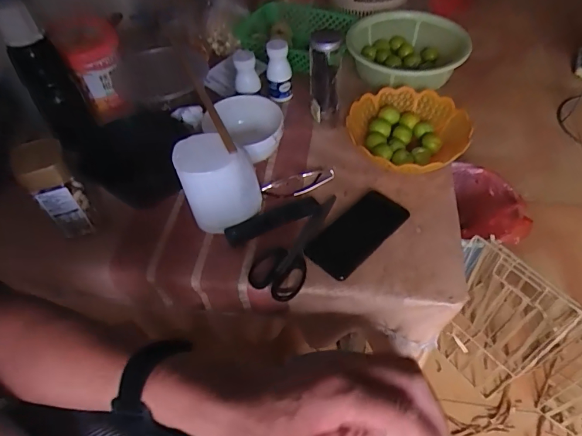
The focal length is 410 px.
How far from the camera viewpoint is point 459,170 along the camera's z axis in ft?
3.240

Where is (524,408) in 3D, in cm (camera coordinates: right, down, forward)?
(48.8, 39.9, 84.8)

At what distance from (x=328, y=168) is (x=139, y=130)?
0.323 m

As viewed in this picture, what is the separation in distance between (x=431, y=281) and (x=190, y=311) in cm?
36.8

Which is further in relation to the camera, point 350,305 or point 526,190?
point 526,190

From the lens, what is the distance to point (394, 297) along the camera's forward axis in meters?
0.551

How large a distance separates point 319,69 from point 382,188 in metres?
0.232

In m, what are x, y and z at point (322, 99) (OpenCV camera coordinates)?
(0.057, -0.218, 0.759)

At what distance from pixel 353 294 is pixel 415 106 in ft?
1.268

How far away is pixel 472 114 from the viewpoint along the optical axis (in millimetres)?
1356

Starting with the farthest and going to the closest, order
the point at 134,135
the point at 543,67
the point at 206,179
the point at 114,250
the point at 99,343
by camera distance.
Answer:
the point at 543,67
the point at 134,135
the point at 114,250
the point at 206,179
the point at 99,343

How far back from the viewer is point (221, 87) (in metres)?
0.859

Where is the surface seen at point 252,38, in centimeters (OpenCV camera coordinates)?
(-8.4, -39.1, 90.8)

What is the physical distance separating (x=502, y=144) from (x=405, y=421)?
132.6 centimetres

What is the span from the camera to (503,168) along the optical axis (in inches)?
49.53

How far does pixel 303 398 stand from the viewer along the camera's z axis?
10.26 inches

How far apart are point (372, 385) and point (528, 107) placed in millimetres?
1434

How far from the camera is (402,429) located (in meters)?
0.247

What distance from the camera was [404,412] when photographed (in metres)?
0.247

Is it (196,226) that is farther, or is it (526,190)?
(526,190)

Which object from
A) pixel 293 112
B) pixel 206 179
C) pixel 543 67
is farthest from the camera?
pixel 543 67

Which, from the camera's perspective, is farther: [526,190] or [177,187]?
[526,190]

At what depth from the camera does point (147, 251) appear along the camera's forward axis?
61.3 centimetres
